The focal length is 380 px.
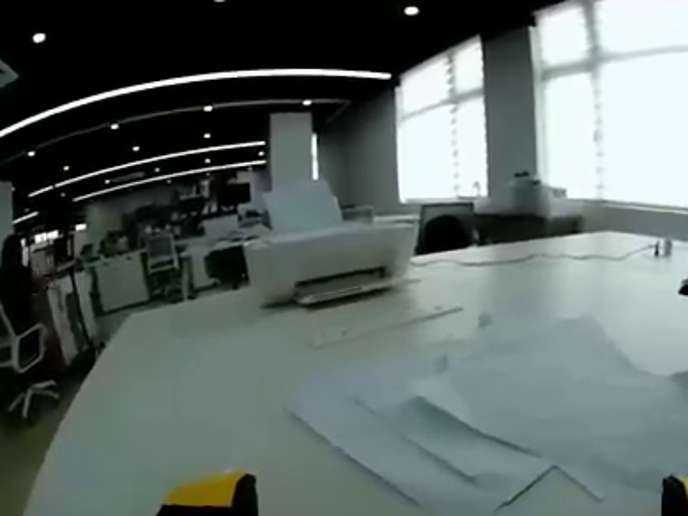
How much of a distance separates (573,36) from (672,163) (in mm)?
1354

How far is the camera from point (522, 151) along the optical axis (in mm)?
2846

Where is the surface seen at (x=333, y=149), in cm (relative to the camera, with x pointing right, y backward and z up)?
(-27.4, -678.9, 201.1)

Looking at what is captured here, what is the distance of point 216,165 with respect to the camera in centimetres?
643.8

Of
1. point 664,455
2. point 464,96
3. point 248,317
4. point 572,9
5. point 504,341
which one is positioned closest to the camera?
point 664,455

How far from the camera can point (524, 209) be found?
2.38 metres

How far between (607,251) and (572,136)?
1.75 metres

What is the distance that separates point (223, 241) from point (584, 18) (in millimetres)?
3644

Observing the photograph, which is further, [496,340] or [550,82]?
[550,82]

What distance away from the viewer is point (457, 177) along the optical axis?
12.417 ft

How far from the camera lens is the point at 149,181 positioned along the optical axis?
611.6cm

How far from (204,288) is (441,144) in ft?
9.96

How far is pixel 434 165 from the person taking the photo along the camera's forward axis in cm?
413.5

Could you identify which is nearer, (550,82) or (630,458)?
(630,458)

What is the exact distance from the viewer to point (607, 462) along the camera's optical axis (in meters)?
0.21

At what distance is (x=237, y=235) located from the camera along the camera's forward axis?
3.60 metres

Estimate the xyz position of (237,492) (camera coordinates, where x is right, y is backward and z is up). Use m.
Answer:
(-0.034, -0.087, -0.062)

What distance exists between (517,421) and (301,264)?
640mm

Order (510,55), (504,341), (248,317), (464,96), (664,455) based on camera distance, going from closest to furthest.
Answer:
(664,455)
(504,341)
(248,317)
(510,55)
(464,96)

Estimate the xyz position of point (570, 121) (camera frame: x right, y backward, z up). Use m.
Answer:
(1.667, -2.394, 1.150)

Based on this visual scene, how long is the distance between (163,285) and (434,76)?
14.379 feet

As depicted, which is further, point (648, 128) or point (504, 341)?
point (648, 128)

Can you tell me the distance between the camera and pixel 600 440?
0.24 meters
